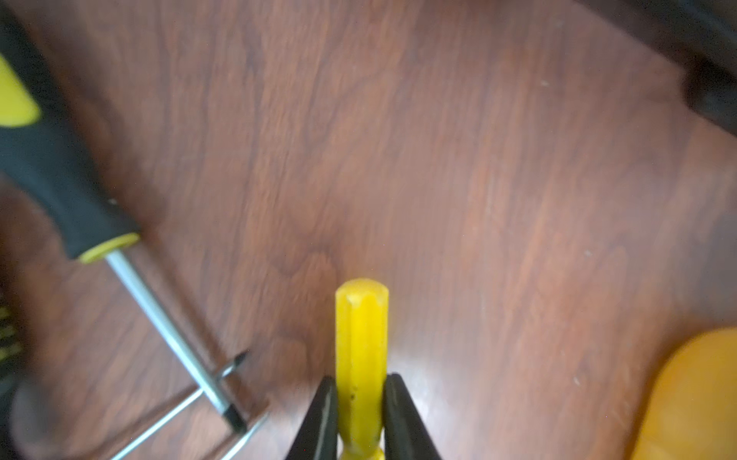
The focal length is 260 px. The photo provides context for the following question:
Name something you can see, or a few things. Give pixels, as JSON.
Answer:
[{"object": "screwdriver", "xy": [361, 326]}]

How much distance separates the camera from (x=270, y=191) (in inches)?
3.76

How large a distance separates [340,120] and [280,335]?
80 millimetres

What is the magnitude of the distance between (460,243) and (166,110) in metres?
0.12

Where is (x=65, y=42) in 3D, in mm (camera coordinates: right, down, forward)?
(-95, -58, 82)

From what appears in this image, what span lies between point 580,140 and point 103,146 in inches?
7.29

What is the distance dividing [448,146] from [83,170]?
12.4 cm

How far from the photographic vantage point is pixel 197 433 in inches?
3.91

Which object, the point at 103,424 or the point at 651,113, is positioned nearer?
the point at 103,424

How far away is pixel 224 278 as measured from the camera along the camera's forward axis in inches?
3.76

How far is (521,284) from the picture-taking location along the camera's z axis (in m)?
0.12

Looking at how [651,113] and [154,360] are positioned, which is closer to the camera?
[154,360]

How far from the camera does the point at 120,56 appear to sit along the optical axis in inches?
3.33

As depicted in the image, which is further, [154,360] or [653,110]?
[653,110]

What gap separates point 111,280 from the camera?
0.09m

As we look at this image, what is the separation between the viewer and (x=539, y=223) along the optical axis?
0.11 metres

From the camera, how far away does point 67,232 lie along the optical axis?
0.08 metres

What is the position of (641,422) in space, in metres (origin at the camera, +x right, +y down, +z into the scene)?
(0.142, 0.089, 0.131)
